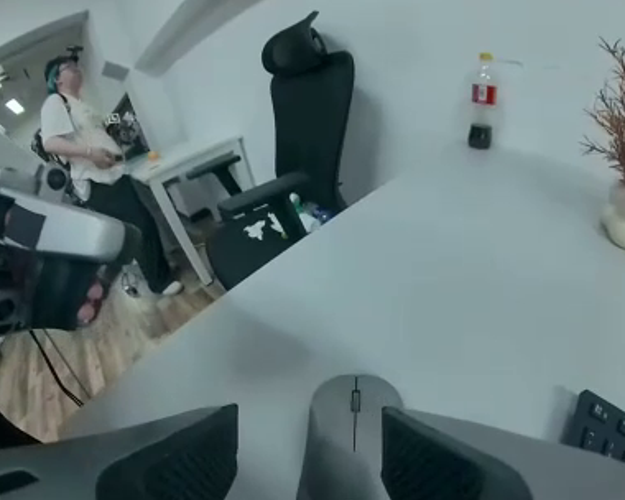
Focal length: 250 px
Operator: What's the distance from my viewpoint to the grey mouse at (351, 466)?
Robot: 11 centimeters
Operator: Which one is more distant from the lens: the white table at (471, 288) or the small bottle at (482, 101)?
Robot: The small bottle
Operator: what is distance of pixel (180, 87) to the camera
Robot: 156 centimeters
